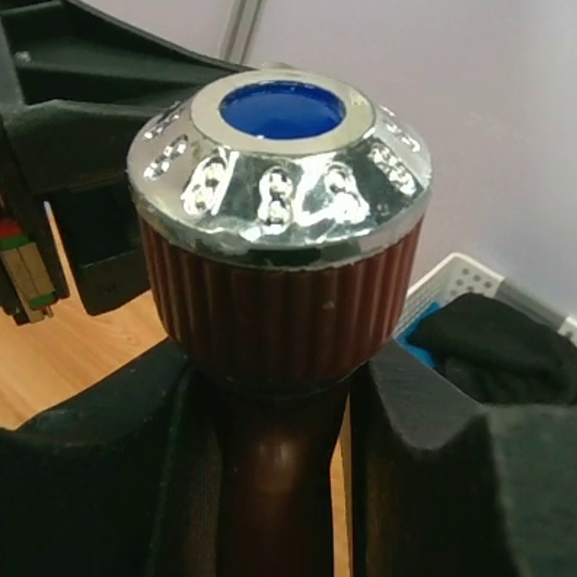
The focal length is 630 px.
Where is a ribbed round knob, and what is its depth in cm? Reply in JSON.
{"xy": [280, 172], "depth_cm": 7.5}
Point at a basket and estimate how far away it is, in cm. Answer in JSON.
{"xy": [459, 277], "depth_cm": 73.5}
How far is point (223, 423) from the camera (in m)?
0.102
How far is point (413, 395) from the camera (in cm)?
8.5
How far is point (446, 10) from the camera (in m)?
0.697
